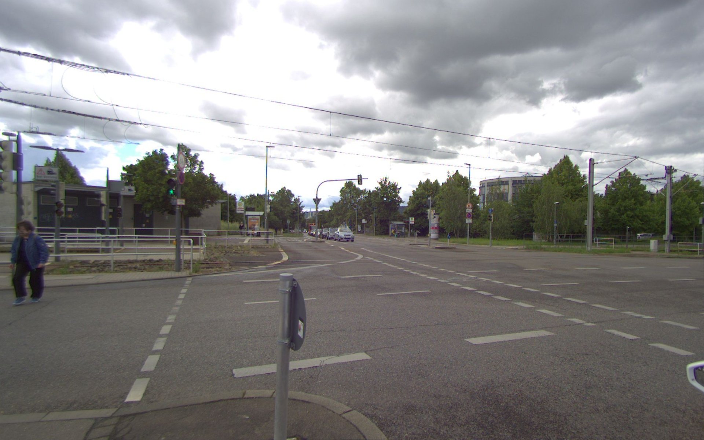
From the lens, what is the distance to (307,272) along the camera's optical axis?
39.0 feet

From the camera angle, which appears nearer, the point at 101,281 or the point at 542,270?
the point at 101,281

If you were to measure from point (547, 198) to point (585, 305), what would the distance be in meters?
42.8

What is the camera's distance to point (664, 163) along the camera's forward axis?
35.7m

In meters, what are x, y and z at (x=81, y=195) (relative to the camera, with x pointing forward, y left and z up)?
(26.22, 19.86, 1.92)

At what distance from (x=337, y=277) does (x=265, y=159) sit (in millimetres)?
23315

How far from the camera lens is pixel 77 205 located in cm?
2590

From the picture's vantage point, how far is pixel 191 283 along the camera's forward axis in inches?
366

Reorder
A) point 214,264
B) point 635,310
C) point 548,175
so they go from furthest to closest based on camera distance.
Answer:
point 548,175
point 214,264
point 635,310

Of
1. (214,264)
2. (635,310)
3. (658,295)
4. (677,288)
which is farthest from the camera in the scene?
(214,264)

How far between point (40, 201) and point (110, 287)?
21869 millimetres

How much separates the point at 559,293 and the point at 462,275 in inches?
124

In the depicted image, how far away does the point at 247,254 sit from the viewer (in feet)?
57.4

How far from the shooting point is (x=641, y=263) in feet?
59.0

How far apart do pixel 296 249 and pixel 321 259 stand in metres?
5.69

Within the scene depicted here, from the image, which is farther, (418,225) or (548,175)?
(418,225)

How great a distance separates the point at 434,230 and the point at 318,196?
28.4 metres

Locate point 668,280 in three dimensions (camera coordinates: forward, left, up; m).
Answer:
(11.54, -10.03, -1.79)

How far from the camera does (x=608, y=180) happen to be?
185 ft

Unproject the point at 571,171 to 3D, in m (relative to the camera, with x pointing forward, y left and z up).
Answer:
(54.71, -32.85, 7.40)

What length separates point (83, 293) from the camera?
7.64 m

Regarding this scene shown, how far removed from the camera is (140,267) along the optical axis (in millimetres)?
11829

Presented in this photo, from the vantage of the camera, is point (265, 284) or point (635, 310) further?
point (265, 284)
